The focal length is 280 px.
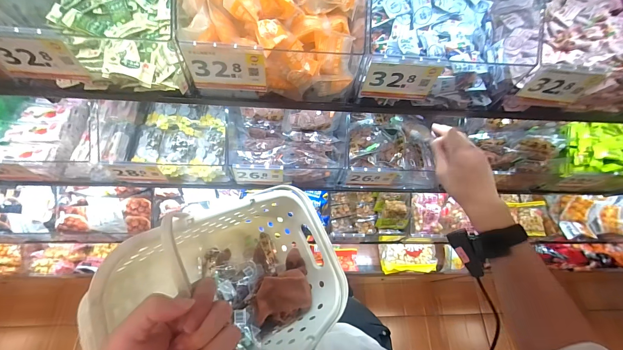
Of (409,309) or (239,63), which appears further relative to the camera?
(409,309)

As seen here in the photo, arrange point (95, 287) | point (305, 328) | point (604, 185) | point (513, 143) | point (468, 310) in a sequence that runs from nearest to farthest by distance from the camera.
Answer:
point (95, 287) → point (305, 328) → point (513, 143) → point (604, 185) → point (468, 310)

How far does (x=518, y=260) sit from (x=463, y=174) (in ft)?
0.445

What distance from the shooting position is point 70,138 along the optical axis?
55.9cm

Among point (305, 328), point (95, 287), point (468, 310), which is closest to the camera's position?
point (95, 287)

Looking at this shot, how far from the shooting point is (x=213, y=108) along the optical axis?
64.6 centimetres

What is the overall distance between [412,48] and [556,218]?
0.723 metres

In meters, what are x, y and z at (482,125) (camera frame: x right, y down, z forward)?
(0.327, -0.094, 0.530)

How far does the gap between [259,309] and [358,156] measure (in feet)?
1.129

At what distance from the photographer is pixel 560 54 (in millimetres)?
404

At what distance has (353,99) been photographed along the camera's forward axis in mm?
405

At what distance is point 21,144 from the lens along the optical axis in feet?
1.725

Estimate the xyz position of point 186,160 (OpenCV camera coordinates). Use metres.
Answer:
(-0.253, -0.030, 0.561)

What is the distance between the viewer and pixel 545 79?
361mm

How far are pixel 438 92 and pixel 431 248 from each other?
0.723m

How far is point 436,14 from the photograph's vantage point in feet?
1.290

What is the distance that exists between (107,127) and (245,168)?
31.9cm

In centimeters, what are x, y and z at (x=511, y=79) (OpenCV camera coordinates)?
(28.0, -13.3, 38.8)

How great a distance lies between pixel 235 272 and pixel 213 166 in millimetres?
214

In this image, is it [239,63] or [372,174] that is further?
[372,174]

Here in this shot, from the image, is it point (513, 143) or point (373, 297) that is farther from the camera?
point (373, 297)

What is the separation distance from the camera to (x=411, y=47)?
37.9 centimetres

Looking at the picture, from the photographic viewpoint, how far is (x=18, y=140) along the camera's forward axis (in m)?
0.529
